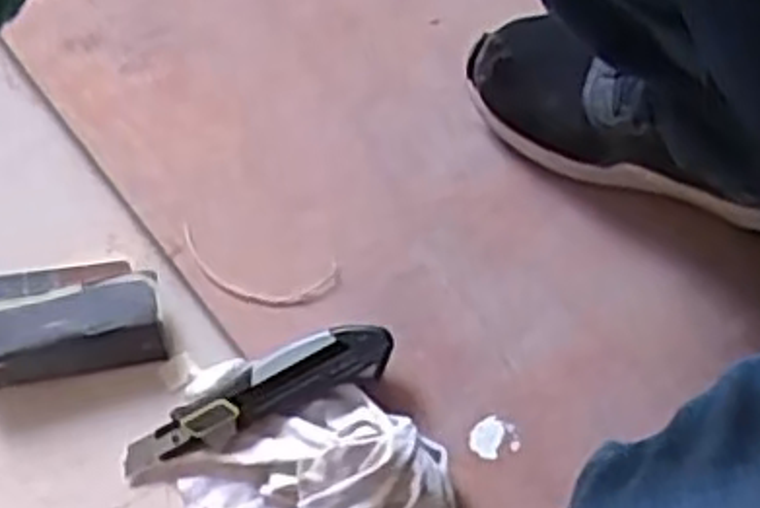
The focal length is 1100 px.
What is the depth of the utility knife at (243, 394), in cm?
65.7
